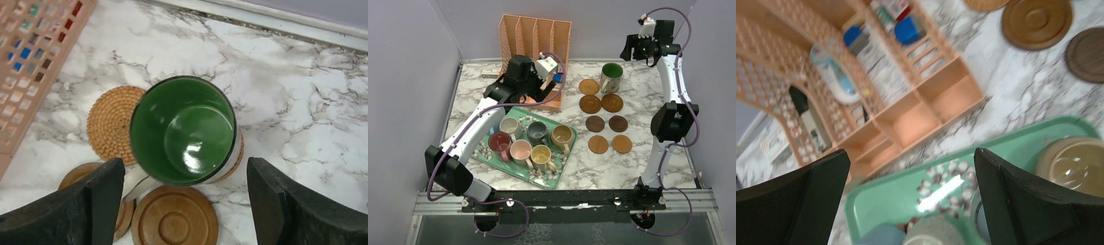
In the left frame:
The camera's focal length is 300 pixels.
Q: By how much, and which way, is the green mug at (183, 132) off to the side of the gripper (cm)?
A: About 1.1 cm to the left.
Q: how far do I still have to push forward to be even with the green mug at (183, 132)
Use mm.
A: 153 mm forward.
